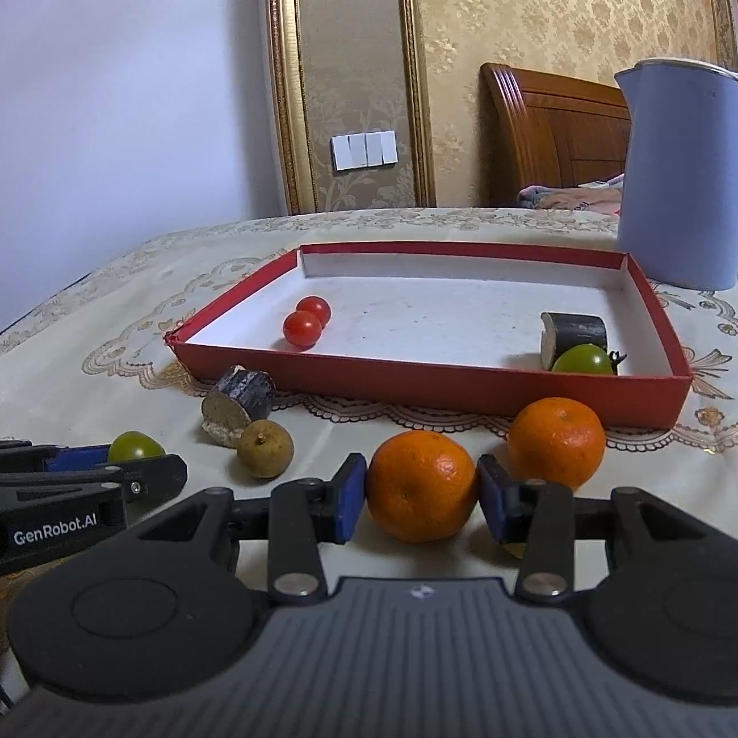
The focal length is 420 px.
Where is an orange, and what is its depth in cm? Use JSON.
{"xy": [421, 477], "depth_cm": 12.5}
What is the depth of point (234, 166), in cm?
92.9
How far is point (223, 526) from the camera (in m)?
0.07
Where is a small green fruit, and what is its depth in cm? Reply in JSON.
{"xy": [582, 360], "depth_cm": 20.9}
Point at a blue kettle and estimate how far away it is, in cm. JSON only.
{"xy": [689, 218], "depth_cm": 33.7}
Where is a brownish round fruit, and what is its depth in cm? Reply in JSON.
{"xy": [263, 447], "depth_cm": 18.5}
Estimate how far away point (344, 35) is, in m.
0.83
